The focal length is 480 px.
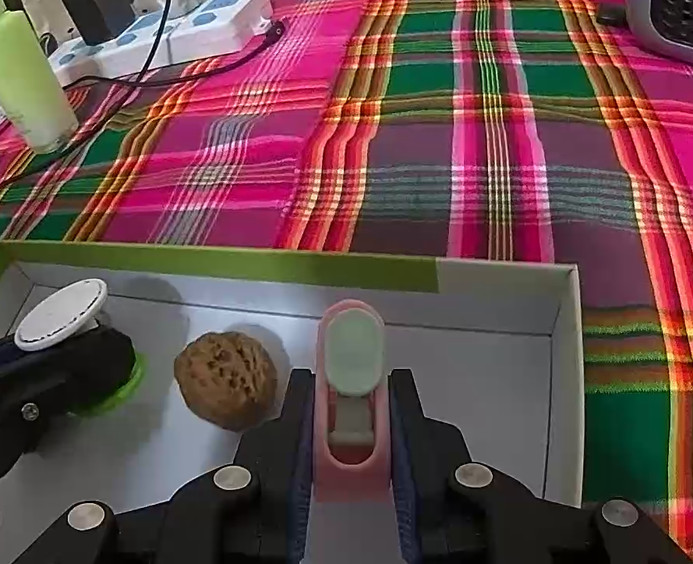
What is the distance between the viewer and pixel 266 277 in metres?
0.149

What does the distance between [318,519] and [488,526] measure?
0.230ft

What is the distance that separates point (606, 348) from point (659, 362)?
1.9 centimetres

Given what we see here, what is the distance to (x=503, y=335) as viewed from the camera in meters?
0.144

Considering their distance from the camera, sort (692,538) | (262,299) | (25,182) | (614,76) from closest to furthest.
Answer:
(692,538) → (262,299) → (614,76) → (25,182)

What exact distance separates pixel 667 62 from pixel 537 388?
227 mm

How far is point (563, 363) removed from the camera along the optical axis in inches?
4.64

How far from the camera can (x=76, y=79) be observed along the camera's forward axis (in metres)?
0.356

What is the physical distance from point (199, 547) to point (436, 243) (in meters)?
0.135

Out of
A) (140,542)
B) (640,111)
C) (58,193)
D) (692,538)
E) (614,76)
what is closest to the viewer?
(140,542)

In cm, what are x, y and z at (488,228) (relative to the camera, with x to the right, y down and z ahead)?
(5.3, -2.0, 17.3)

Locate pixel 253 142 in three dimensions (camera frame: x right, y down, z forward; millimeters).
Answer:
(-46, -69, 229)

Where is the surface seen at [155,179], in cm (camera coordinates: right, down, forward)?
(-10.2, -5.4, 23.7)

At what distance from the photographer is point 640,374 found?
0.413 feet

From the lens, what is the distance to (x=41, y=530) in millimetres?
133

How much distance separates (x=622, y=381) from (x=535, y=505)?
76 millimetres

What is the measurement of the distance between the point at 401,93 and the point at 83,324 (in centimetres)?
19.2

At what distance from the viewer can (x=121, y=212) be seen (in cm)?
22.7

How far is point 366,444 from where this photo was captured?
10.5cm

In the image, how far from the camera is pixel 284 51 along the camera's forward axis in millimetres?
298

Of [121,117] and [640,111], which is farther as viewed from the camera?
[121,117]

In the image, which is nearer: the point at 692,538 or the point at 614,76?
the point at 692,538

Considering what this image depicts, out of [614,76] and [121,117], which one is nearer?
[614,76]
